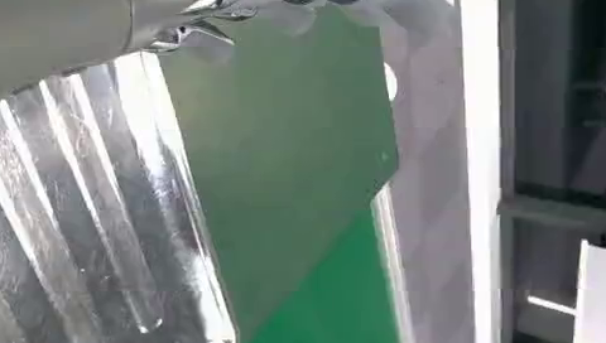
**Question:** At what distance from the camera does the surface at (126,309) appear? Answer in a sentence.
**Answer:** The surface at (126,309) is at a depth of 32.1 centimeters.

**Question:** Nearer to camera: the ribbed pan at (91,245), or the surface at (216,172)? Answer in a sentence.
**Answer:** Comparing the ribbed pan at (91,245) with the surface at (216,172), the nearer to the camera is the ribbed pan at (91,245).

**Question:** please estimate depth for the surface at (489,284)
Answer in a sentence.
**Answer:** The surface at (489,284) has a depth from the camera of 264.5 centimeters.

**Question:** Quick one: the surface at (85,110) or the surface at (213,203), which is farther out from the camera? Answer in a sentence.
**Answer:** Seen from the camera, of the surface at (213,203) and the surface at (85,110) the further one is the surface at (213,203).

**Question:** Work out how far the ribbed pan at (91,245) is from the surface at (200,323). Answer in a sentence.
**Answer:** Taking depth into account, the ribbed pan at (91,245) and the surface at (200,323) are 10.8 centimeters apart.

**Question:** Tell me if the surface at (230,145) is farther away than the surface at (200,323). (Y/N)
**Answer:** Y

